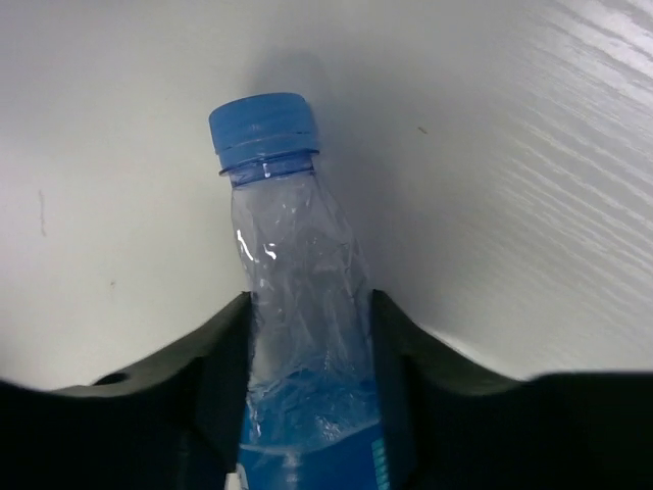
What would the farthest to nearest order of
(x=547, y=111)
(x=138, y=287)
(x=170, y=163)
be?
(x=138, y=287)
(x=170, y=163)
(x=547, y=111)

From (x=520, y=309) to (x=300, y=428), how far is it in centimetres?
8.3

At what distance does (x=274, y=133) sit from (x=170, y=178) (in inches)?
2.78

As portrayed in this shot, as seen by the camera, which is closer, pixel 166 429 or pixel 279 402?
pixel 166 429

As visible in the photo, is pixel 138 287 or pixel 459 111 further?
pixel 138 287

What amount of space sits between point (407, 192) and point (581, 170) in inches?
2.03

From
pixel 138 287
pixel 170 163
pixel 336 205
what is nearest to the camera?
pixel 336 205

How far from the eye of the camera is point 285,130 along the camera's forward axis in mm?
126

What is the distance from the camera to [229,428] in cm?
10.0

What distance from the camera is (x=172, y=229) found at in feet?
0.60

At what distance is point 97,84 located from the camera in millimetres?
172

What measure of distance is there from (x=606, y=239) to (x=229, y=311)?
0.12m

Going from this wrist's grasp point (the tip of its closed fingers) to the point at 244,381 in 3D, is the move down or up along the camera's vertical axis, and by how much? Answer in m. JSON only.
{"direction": "down", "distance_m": 0.020}

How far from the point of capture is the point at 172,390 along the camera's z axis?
0.219 ft

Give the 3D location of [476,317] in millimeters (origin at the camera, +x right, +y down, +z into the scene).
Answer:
(53, 25, 143)

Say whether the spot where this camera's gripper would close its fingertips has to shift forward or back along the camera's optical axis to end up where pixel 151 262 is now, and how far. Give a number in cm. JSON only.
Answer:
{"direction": "forward", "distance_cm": 4.4}

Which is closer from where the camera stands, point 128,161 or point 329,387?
point 329,387

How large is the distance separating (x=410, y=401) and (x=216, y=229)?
0.402 ft

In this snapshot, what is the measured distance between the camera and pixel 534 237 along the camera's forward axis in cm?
12.7

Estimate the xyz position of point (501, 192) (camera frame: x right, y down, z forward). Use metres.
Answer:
(0.055, -0.018, 0.127)

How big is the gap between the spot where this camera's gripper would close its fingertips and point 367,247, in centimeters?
2.8

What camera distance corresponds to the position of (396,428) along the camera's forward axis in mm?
90

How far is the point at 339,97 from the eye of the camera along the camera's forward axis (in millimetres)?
136

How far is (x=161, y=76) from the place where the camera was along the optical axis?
15.9 cm

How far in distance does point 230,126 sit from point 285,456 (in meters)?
0.10

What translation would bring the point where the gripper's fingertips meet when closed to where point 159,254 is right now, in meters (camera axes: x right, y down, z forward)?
(-0.074, -0.016, 0.041)

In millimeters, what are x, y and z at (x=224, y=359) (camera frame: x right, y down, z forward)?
(-25, 27, 97)
